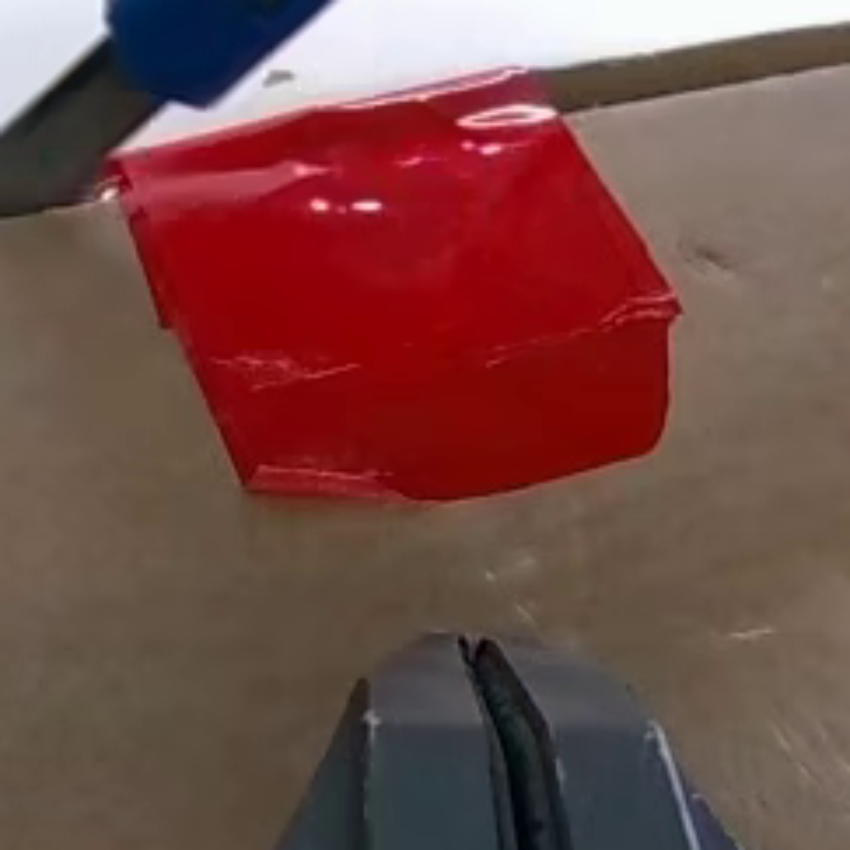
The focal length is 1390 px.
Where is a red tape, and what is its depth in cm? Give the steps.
Pixel: (418, 306)
Endpoints: (188, 353), (641, 244)
Span in pixels = sqrt((641 - 188)^2 + (353 - 244)^2) = 466 px
Physical span: about 4.5 cm
Distance from the camera = focal length * physical span / span in pixels = 1390 * 4.5 / 466 = 13.4 cm
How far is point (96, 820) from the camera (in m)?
0.100
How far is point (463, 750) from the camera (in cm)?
7.5
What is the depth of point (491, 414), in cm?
12.3
